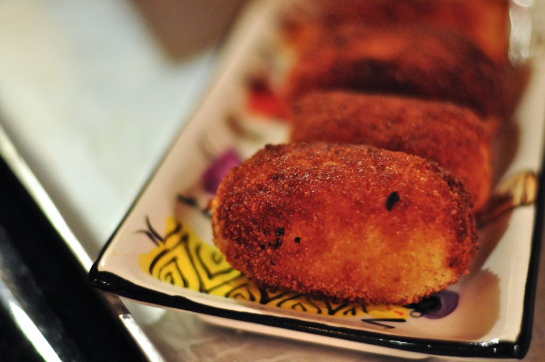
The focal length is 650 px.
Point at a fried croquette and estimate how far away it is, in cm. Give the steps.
Position in the image: (345, 223)
Edge pixels: (212, 205), (476, 238)
Size in the image = sqrt((476 - 212)**2 + (238 - 205)**2) = 266 px
Real size ~ 6.8 cm
Depth = focal length * real size / size in the image = 650 * 6.8 / 266 = 16.6 cm
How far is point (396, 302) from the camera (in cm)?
16.5
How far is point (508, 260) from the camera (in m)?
0.17
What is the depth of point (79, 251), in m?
0.19
